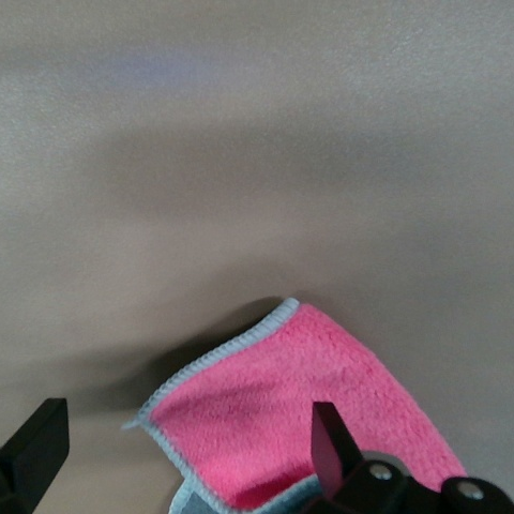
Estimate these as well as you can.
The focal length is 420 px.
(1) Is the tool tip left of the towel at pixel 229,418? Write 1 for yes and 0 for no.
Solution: 1
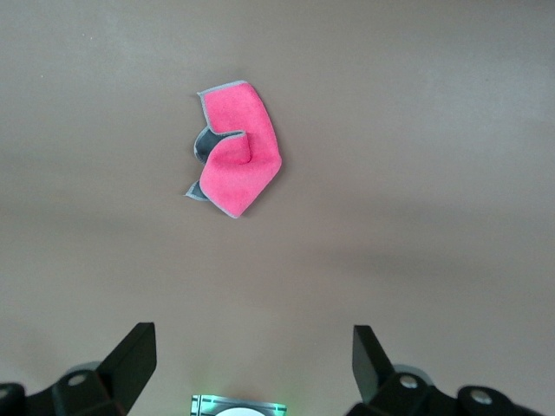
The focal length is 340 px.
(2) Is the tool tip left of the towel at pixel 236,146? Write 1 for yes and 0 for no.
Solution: 0
